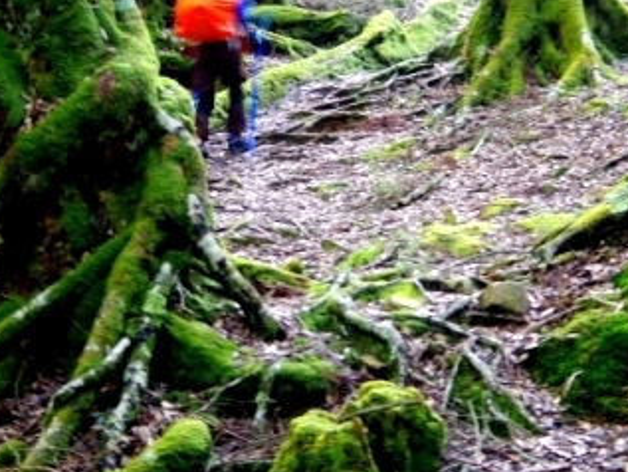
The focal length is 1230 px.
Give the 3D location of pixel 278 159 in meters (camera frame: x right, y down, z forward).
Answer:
(-0.38, -0.82, 13.30)

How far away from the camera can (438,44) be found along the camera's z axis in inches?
608

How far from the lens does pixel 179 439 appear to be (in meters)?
6.10

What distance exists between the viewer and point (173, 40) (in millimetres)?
14909

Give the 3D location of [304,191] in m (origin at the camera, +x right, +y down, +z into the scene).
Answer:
(-0.10, -0.43, 11.98)

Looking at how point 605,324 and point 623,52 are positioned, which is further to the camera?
point 623,52

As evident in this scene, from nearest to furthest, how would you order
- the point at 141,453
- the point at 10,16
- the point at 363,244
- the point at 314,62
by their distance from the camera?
the point at 141,453, the point at 10,16, the point at 363,244, the point at 314,62

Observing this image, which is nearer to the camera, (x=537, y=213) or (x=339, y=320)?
(x=339, y=320)

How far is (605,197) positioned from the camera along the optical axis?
8.84m

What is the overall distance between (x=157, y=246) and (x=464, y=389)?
1.89 meters

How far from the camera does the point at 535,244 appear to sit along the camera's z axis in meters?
8.61

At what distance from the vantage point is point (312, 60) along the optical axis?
16362 mm

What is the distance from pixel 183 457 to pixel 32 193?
1.92 meters

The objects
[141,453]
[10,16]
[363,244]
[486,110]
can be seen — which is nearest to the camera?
[141,453]

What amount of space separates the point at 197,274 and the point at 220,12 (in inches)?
231

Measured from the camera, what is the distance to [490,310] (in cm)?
768

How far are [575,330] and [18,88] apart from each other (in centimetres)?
351

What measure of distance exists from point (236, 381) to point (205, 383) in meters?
0.20

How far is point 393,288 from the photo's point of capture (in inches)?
317

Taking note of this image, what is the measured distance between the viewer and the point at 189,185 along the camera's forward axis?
7.13m

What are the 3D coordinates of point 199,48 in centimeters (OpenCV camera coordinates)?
(-120, -196, 1284)

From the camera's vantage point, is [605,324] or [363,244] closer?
[605,324]

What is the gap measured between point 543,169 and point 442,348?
421cm
